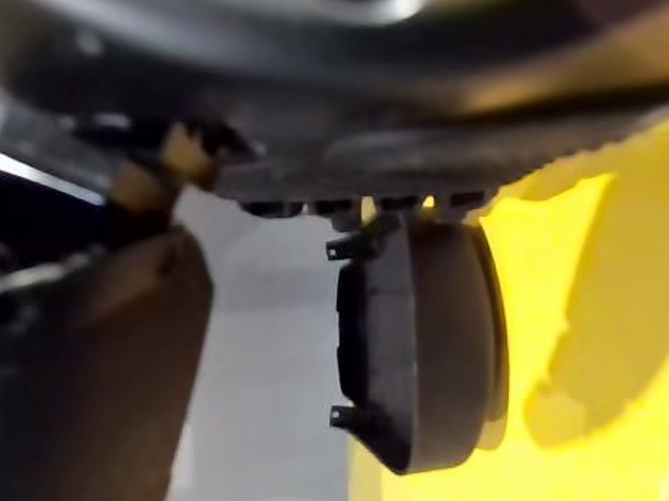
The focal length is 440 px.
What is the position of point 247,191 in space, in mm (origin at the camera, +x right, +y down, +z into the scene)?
(-15, -10, 76)

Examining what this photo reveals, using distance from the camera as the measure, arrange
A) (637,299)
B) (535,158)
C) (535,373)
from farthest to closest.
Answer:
(535,373), (637,299), (535,158)

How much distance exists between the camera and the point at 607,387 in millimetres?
122

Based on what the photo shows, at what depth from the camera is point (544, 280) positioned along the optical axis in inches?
5.80

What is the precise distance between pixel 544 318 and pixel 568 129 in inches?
4.15

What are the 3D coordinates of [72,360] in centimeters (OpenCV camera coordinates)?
(-2.8, 1.2, 4.5)

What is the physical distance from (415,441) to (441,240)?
0.077 m

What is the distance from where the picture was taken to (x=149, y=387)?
57mm

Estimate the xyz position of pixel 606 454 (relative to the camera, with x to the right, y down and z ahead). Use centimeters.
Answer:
(7.7, 5.8, 12.3)

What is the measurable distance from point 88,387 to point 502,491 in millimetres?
177

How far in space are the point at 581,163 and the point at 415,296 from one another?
2.62 inches

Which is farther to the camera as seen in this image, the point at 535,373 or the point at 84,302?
the point at 535,373

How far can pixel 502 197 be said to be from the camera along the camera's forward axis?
0.168 metres

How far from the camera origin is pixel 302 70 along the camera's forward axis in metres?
0.048

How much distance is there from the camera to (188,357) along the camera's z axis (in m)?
0.063

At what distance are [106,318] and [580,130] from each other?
0.062m

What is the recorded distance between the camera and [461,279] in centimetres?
16.5

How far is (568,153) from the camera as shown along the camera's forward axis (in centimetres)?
6.6

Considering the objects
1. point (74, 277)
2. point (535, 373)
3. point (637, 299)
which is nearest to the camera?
point (74, 277)

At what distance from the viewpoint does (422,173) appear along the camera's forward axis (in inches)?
2.82

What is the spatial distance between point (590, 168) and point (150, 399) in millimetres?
125

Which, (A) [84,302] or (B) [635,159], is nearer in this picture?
(A) [84,302]

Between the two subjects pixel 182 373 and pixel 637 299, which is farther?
pixel 637 299
